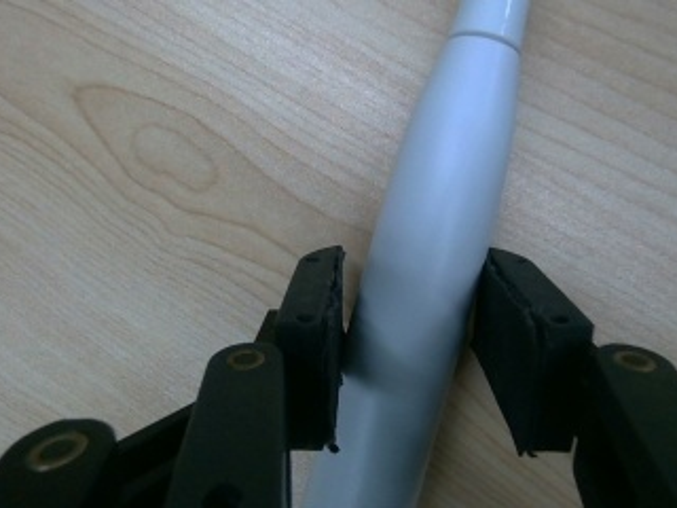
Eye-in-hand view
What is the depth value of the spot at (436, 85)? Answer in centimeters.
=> approximately 10.0 cm
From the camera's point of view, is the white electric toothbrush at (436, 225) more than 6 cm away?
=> yes
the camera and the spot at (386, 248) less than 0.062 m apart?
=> no
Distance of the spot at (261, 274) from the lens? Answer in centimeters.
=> approximately 11.9 cm
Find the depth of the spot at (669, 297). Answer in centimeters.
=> approximately 10.2 cm
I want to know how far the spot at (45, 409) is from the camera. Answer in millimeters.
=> approximately 131 mm
